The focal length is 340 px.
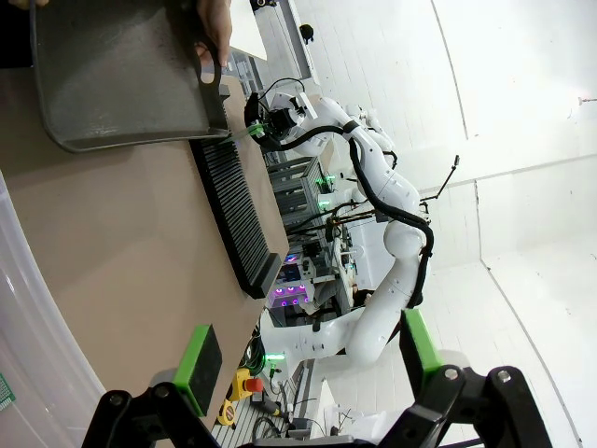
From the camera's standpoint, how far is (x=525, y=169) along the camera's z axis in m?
3.951

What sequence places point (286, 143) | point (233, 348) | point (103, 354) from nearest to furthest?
point (103, 354)
point (233, 348)
point (286, 143)

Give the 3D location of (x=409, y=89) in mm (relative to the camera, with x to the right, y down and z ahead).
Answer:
(1407, -1760, 3860)

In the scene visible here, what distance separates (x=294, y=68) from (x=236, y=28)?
9.682ft

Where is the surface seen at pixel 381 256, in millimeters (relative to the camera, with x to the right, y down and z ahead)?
(654, 216, 2616)

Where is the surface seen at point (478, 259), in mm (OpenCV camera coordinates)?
(2735, 473, 4638)

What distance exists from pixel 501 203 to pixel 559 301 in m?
1.659

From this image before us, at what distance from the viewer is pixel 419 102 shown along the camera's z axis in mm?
3909

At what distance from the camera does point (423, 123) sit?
13.152 feet

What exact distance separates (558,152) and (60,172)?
5.353m

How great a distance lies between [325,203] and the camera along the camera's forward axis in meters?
2.621

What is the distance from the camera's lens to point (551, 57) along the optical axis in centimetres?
323.0

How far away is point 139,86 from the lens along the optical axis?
1.295 ft

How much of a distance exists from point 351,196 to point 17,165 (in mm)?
2533

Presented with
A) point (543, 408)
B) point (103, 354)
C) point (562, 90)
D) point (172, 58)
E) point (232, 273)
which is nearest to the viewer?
point (103, 354)

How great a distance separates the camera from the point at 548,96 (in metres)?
3.469

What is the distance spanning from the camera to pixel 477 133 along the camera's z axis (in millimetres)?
3914

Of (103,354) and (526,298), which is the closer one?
(103,354)

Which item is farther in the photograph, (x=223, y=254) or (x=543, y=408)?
(x=543, y=408)

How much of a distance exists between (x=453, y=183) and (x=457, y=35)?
1.999 m

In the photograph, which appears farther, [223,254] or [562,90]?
[562,90]

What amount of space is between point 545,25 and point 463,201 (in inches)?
113.15

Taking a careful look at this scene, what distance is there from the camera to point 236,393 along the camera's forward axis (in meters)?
0.765
